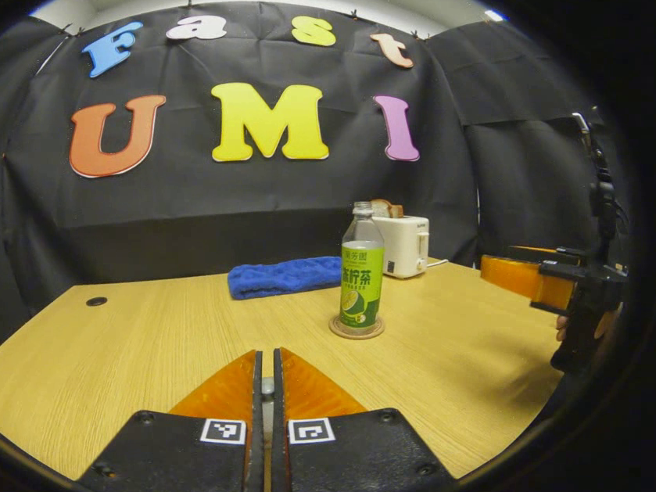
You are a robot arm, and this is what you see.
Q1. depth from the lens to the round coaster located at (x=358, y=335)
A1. 33.1cm

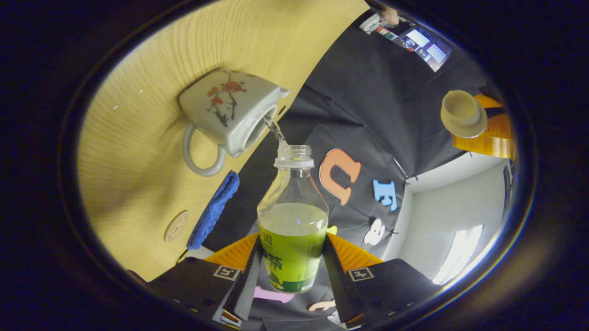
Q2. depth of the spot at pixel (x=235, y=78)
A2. 10.3cm

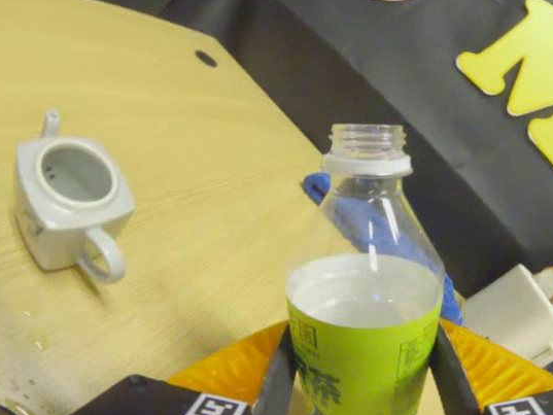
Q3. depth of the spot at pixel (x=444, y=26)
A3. 52.9cm

